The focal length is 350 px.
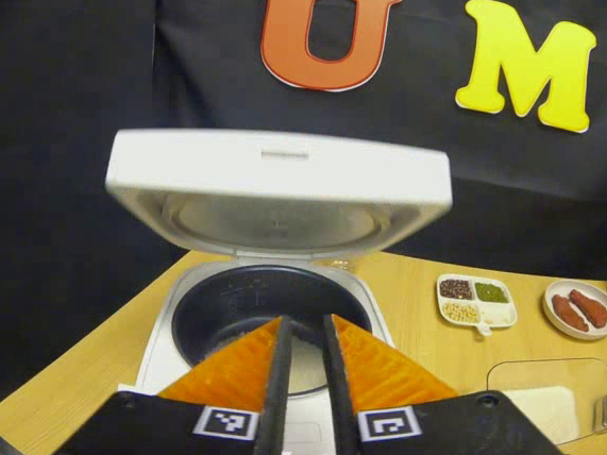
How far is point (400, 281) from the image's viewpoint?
63.5 centimetres

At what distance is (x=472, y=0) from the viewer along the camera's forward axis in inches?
21.13

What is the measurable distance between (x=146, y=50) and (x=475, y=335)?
3.335ft

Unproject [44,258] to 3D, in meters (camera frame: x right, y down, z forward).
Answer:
(-0.644, 0.122, 0.664)

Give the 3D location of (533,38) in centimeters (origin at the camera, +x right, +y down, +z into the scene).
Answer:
(54.2, -47.4, 53.7)

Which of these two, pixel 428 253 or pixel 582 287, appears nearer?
pixel 582 287

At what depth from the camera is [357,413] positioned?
8.1 cm

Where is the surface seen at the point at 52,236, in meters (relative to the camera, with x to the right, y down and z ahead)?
(-0.616, 0.056, 0.672)

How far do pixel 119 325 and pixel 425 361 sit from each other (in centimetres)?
45.0

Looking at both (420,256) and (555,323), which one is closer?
(555,323)

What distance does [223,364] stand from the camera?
4.57 inches

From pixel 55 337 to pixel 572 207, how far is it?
1.437 metres

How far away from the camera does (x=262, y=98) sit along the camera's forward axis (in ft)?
2.609

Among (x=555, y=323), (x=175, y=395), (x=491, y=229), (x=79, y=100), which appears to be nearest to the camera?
(x=175, y=395)

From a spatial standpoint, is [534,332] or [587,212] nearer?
[534,332]

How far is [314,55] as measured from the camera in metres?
0.715

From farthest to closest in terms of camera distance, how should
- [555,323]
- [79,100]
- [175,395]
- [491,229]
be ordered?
1. [491,229]
2. [79,100]
3. [555,323]
4. [175,395]

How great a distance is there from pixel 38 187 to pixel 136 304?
0.421 metres

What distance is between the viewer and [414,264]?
27.22 inches

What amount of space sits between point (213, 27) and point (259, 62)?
0.177m

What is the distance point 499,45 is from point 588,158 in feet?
1.270

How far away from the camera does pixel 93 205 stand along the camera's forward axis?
0.749 meters

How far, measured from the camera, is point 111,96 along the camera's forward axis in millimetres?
671
